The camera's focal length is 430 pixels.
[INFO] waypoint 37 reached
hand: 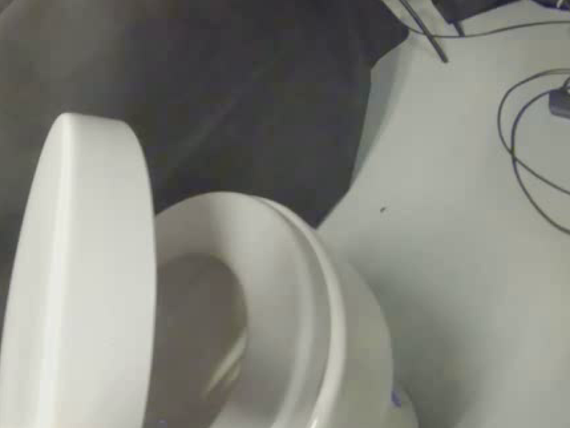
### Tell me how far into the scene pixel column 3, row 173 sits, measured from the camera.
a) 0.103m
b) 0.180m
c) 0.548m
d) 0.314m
c) 0.548m

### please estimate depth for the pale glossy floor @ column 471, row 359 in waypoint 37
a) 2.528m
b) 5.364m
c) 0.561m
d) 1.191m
c) 0.561m

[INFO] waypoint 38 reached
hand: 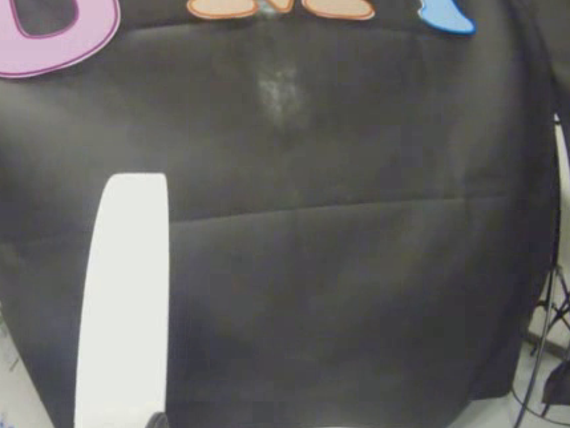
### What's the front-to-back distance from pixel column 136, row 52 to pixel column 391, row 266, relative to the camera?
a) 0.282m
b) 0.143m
b) 0.143m

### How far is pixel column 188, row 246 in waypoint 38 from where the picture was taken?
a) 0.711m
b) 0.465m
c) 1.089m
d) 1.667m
a) 0.711m

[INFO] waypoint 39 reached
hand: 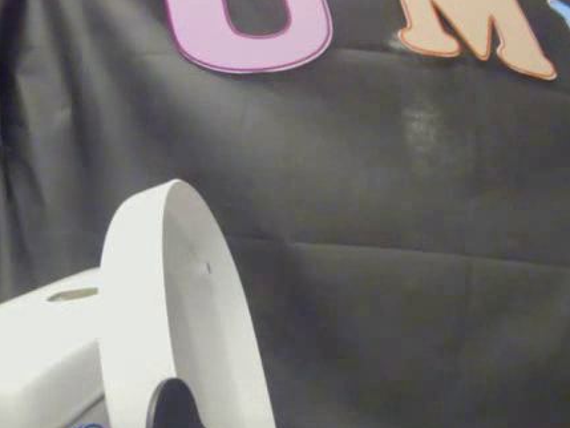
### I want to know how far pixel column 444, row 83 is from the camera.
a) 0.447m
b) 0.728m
b) 0.728m

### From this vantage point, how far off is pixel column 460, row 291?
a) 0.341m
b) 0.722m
b) 0.722m

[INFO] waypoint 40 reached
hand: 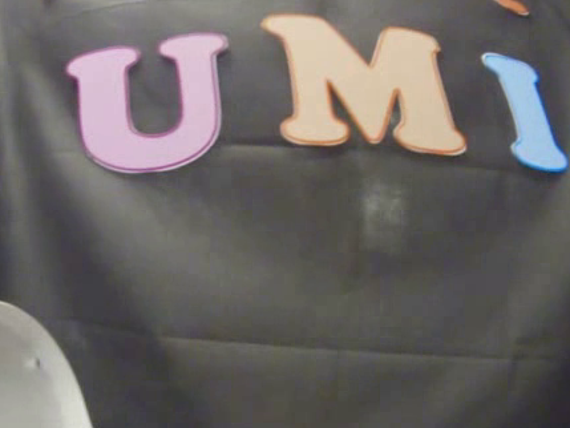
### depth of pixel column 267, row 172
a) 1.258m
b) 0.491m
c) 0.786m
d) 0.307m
c) 0.786m

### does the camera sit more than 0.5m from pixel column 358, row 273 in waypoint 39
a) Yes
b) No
a) Yes

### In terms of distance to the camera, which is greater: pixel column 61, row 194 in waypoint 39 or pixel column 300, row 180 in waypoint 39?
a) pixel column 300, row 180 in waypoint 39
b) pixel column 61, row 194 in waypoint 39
a) pixel column 300, row 180 in waypoint 39

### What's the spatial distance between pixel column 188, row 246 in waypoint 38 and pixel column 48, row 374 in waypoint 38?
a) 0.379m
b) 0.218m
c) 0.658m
a) 0.379m

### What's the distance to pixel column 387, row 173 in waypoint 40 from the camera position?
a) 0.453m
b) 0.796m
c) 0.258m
b) 0.796m

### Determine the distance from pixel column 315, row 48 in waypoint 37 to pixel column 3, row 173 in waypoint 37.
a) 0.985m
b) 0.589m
b) 0.589m

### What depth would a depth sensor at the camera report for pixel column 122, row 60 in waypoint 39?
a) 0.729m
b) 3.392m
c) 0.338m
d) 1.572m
a) 0.729m

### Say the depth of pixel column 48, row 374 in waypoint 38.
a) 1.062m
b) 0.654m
b) 0.654m

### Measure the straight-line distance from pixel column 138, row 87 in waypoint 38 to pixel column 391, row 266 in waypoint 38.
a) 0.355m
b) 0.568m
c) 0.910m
b) 0.568m

